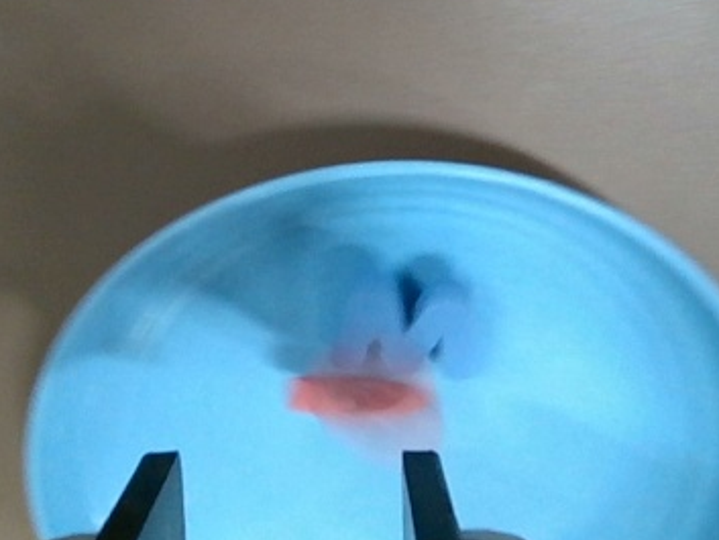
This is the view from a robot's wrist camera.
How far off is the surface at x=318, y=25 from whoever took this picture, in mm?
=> The camera is 179 mm from the surface at x=318, y=25.
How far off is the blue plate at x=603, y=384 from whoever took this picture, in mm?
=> The camera is 217 mm from the blue plate at x=603, y=384.
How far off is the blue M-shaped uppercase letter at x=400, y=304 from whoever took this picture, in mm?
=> The camera is 200 mm from the blue M-shaped uppercase letter at x=400, y=304.
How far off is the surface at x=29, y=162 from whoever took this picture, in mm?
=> The camera is 195 mm from the surface at x=29, y=162.
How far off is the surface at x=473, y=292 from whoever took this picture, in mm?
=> The camera is 202 mm from the surface at x=473, y=292.
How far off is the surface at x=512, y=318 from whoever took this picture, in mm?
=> The camera is 208 mm from the surface at x=512, y=318.
